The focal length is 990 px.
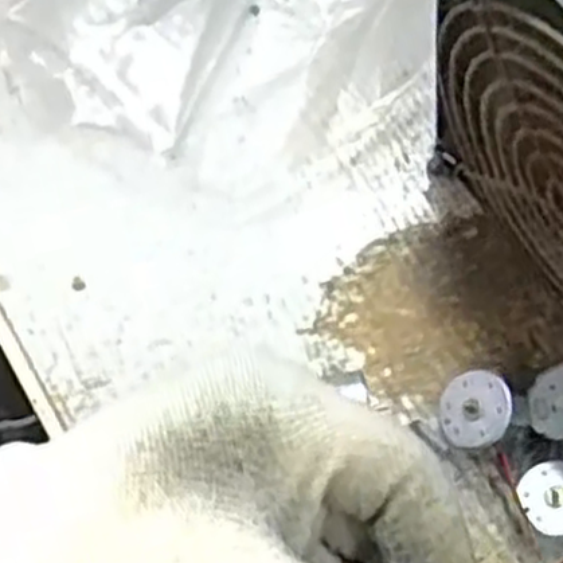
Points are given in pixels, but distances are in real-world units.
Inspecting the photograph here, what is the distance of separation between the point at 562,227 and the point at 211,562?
0.427 feet

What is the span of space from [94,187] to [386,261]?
0.099 meters

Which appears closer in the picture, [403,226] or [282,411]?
[282,411]

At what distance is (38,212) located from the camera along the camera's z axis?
337 mm

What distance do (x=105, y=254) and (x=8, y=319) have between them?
0.036m

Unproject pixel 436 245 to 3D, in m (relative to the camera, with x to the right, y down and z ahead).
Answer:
(0.050, -0.012, 0.317)

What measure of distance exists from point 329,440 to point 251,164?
13.6 cm

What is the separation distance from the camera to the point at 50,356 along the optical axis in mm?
319

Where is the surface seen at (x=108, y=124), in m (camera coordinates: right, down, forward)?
(-0.056, -0.050, 0.339)

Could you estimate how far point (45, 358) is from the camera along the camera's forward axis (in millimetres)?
319

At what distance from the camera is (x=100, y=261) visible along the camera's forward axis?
1.071ft

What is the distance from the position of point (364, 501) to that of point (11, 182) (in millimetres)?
180

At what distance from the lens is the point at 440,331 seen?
307 mm

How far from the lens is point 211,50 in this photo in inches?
13.55

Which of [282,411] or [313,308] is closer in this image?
[282,411]

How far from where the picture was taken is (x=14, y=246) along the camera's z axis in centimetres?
33.3

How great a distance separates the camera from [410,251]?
31.7 cm

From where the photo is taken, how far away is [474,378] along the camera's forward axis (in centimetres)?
28.3

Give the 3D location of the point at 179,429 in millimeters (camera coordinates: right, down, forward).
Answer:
(-22, 32, 213)

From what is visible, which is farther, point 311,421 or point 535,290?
point 535,290

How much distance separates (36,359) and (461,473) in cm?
13.8
